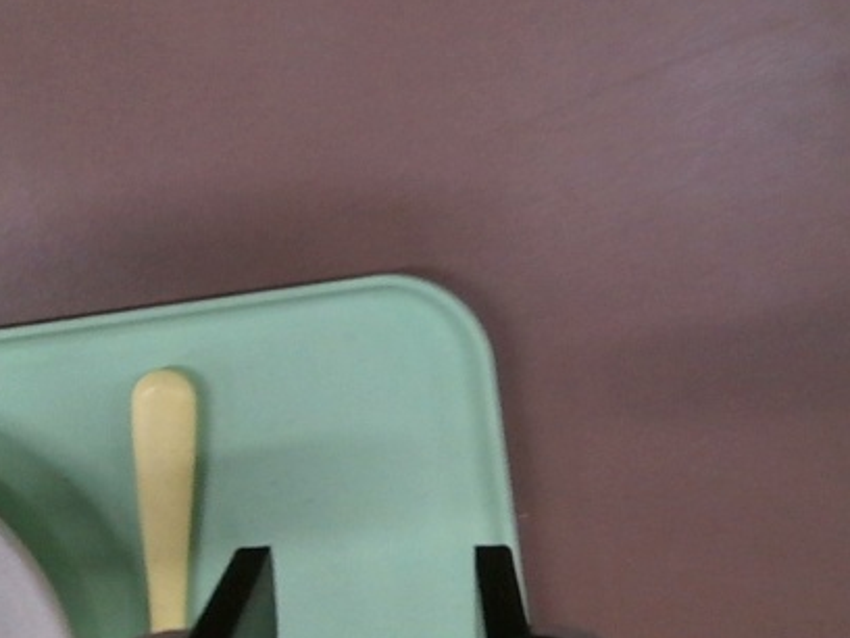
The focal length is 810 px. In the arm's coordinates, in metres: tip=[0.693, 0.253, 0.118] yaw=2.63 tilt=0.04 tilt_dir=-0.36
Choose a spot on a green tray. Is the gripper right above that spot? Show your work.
Green tray: pixel (353, 445)
Where the gripper would land: (406, 423)
Gap right in the picture: about -0.018 m
Gap up in the picture: about -0.008 m
Picture right, in the arm's axes = (cos(yaw), sin(yaw)) = (cos(2.63), sin(2.63)) = (-0.872, 0.490)
Picture up, in the arm's axes = (-sin(yaw), cos(yaw)) = (-0.490, -0.872)
Move = gap right * picture right + gap up * picture up = -0.018 * (-0.872, 0.490) + (-0.008) * (-0.490, -0.872) = (0.020, -0.002) m
Target = tip + move = (0.693, 0.253) + (0.020, -0.002) = (0.713, 0.251) m
Length of the move = sqrt(0.020^2 + (-0.002)^2) = 0.02010 m
Lined up (within 0.02 m)? 0.02010 >= 0.02, so no
